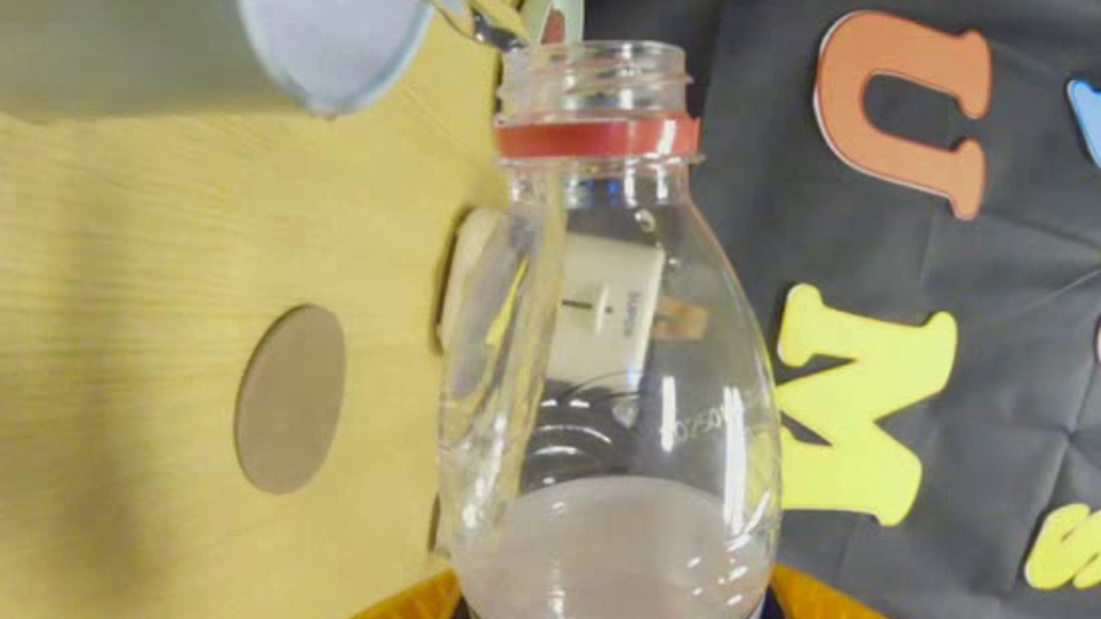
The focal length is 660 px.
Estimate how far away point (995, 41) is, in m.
0.857
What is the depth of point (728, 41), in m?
0.821
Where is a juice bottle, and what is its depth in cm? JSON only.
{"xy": [611, 457], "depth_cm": 9.2}
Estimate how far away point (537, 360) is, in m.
0.093
